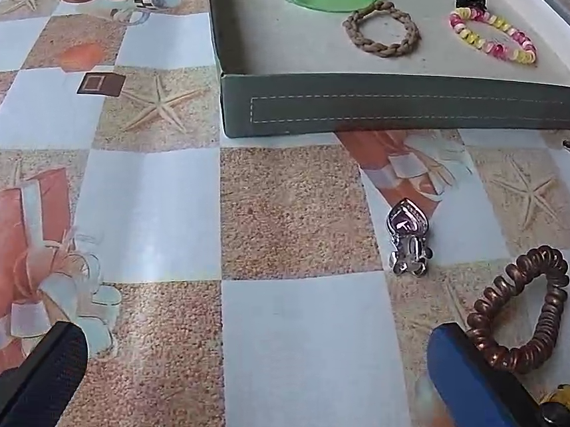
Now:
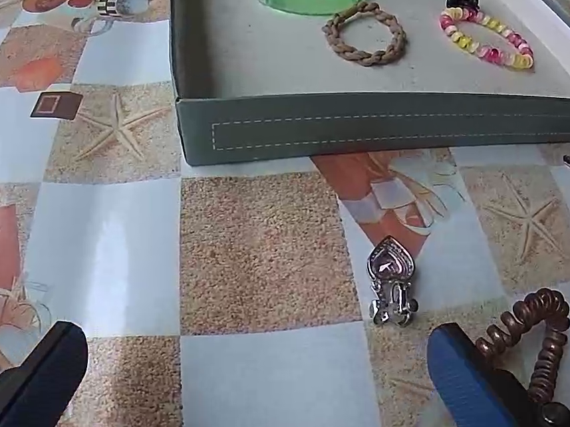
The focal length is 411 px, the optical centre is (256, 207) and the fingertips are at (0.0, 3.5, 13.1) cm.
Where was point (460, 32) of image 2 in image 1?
[468, 30]
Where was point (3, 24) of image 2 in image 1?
[43, 12]
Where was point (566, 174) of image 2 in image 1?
[565, 157]
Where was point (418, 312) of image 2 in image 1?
[432, 262]
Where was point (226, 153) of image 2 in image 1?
[261, 126]
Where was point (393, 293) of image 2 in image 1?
[410, 245]
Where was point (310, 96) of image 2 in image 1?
[337, 75]
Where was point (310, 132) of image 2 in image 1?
[335, 109]
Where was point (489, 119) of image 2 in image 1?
[494, 103]
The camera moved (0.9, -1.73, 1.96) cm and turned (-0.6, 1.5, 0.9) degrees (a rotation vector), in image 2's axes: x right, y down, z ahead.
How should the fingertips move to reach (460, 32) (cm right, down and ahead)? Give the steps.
Same point in image 1: (468, 30)
Lens distortion: too large to triangulate
Depth ≈ 22.5 cm
Right of the camera ≈ 13.2 cm
Down from the camera ≈ -11.3 cm
Offset = (right, down, depth) − fingertips = (13.2, -11.3, 22.5) − (0.0, 3.5, 13.1) = (13.2, -14.8, 9.4) cm
Would closing now pinch that exact spot? no
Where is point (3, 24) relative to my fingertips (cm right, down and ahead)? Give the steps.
Same point in image 1: (43, 12)
Lens distortion: too large to triangulate
Depth ≈ 22.7 cm
Right of the camera ≈ -17.8 cm
Down from the camera ≈ -12.9 cm
Offset = (right, down, depth) − fingertips = (-17.8, -12.9, 22.7) − (0.0, 3.5, 13.1) = (-17.8, -16.4, 9.6) cm
Would closing now pinch that exact spot? no
